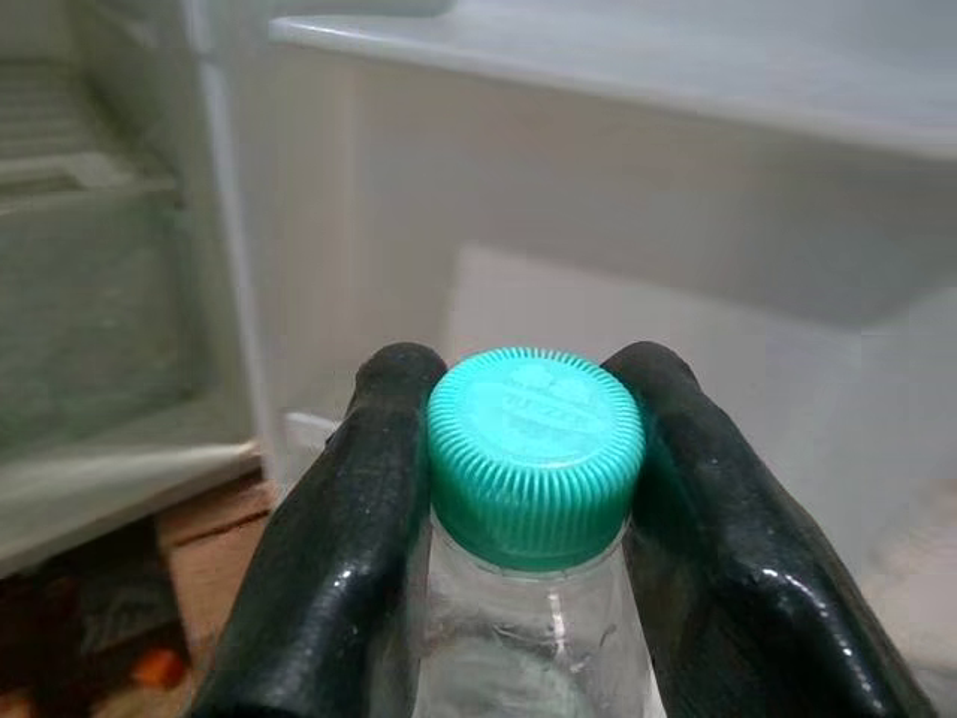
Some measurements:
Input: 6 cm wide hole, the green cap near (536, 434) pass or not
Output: yes
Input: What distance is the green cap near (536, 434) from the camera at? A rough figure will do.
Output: The green cap near (536, 434) sits about 8 cm away.
